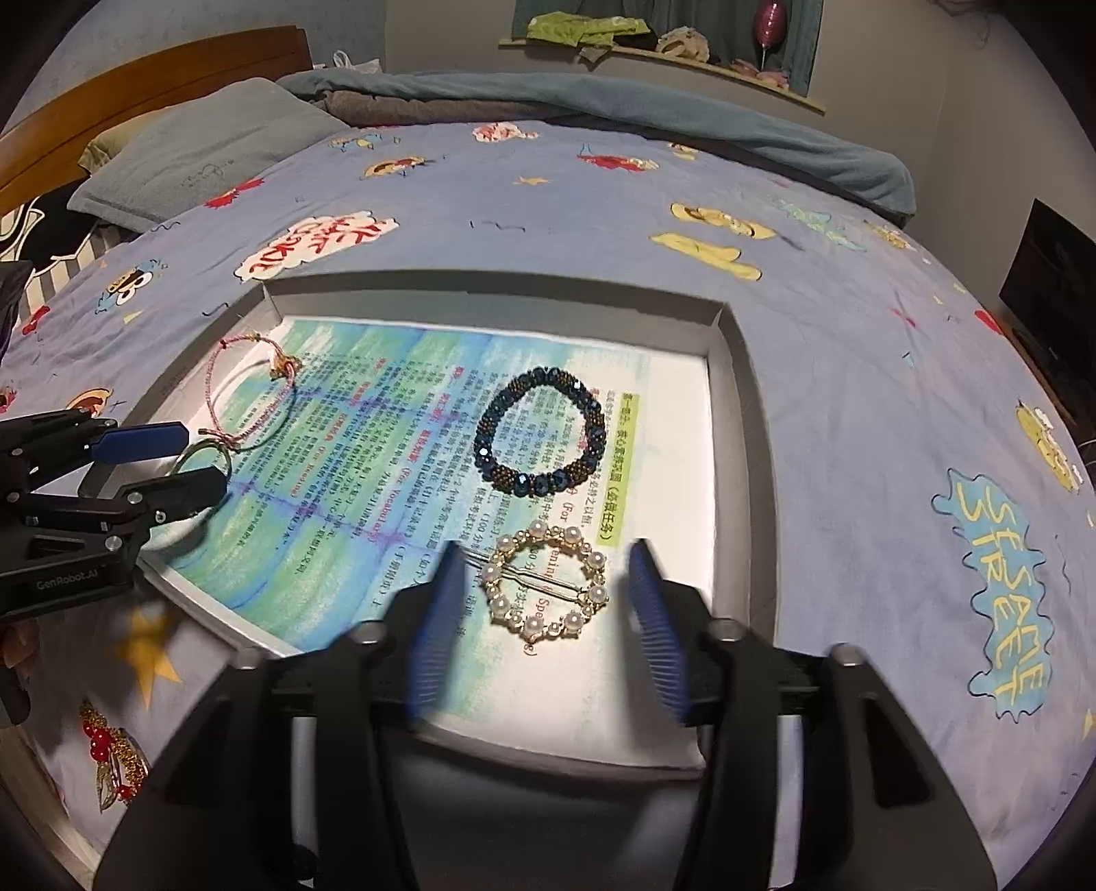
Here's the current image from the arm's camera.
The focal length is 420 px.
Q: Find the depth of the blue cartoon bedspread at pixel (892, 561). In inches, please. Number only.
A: 5.3
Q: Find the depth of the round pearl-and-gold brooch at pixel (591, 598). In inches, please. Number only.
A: 5.0
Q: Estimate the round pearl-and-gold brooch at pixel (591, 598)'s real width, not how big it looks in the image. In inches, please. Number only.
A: 1.6
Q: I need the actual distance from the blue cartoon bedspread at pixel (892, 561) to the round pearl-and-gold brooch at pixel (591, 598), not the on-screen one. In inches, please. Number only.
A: 5.5
